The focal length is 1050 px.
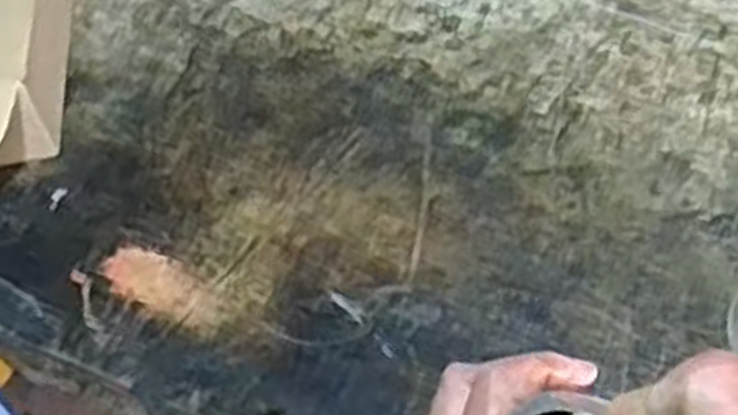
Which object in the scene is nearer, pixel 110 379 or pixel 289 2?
pixel 110 379

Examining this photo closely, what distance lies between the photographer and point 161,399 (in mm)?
626

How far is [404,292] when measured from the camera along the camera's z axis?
2.139 feet

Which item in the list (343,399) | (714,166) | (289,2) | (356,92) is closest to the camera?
(343,399)

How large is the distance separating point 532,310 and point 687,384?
370 millimetres

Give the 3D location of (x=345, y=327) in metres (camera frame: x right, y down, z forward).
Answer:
(-0.013, 0.071, 0.640)

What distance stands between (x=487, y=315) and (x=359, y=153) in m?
0.161

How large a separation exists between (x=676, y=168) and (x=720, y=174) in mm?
29

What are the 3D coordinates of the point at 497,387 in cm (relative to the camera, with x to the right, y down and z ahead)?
(5.0, 7.0, 41.4)

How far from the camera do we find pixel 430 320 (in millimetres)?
638

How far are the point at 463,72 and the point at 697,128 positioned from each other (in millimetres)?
175

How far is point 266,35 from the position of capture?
823 mm

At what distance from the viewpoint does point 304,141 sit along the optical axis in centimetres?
74.5

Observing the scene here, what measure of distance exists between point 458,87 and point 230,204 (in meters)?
0.185

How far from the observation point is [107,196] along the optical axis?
0.734 meters

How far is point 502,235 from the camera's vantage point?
2.200ft

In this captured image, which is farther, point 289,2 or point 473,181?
point 289,2

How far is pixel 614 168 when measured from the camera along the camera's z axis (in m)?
0.697

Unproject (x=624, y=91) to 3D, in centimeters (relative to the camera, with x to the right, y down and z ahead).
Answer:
(18.4, -8.4, 74.6)

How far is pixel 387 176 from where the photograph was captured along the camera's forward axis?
71.6 cm

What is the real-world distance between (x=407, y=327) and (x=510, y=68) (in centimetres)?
23.5

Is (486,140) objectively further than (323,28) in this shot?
No

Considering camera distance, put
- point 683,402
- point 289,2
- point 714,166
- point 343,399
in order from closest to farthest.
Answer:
1. point 683,402
2. point 343,399
3. point 714,166
4. point 289,2
